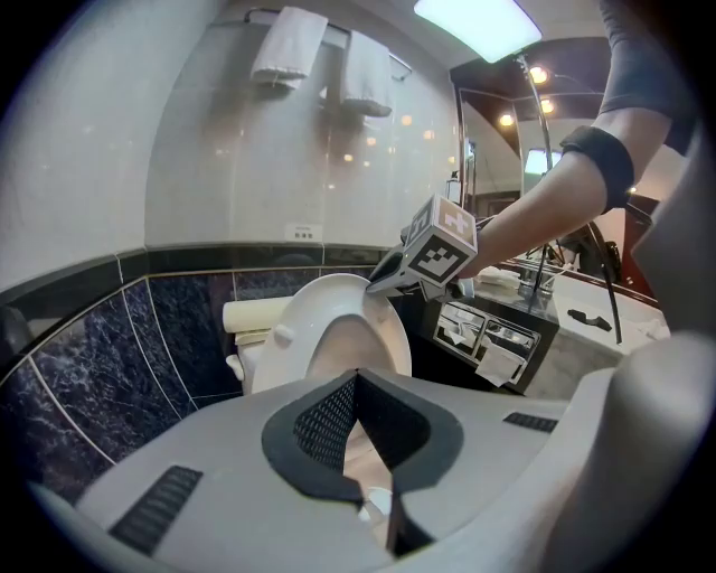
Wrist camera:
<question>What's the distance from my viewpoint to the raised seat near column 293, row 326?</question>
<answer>26.5 centimetres</answer>
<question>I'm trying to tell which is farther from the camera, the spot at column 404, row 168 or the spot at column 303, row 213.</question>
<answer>The spot at column 404, row 168</answer>
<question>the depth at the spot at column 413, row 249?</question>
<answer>18.1 centimetres</answer>
